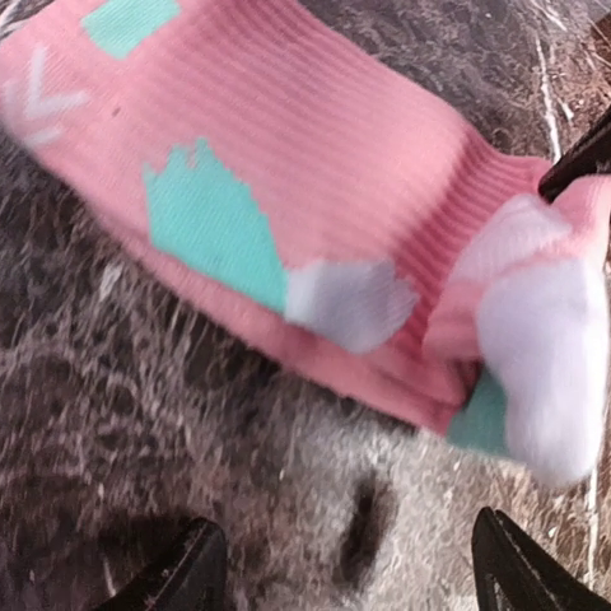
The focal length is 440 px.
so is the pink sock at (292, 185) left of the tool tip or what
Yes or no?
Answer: yes
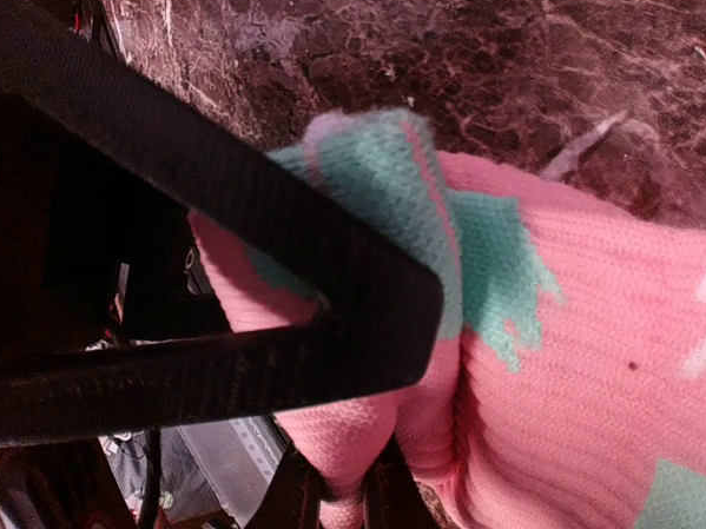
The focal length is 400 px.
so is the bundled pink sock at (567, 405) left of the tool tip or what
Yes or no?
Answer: no
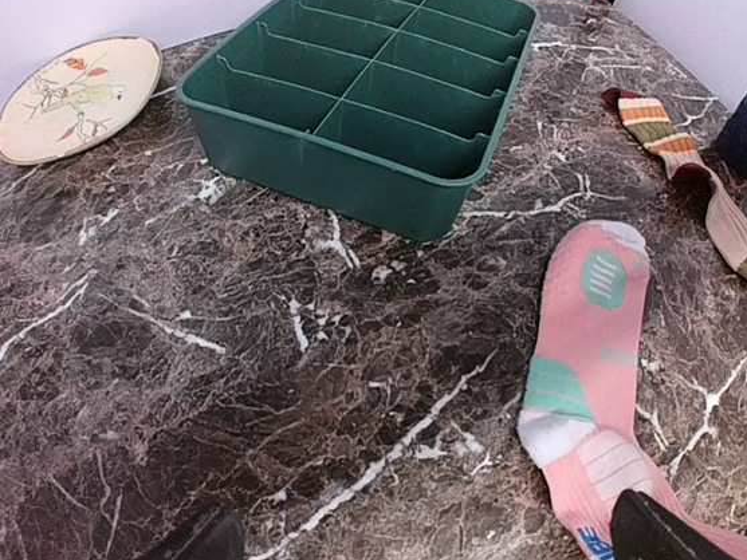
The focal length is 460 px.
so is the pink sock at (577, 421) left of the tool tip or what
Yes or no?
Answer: no
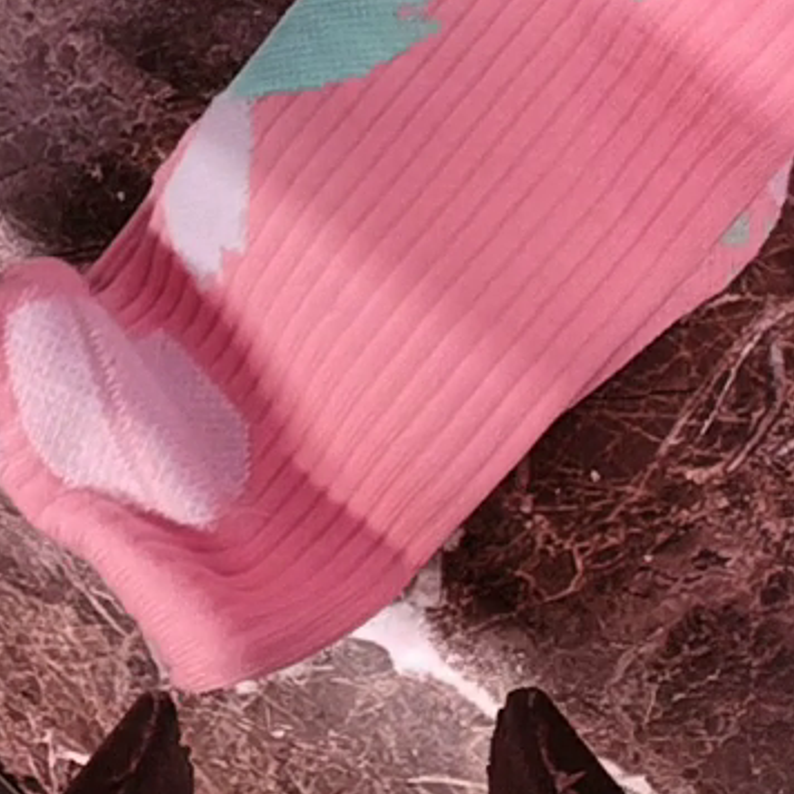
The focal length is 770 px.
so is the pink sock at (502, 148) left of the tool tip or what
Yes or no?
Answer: no
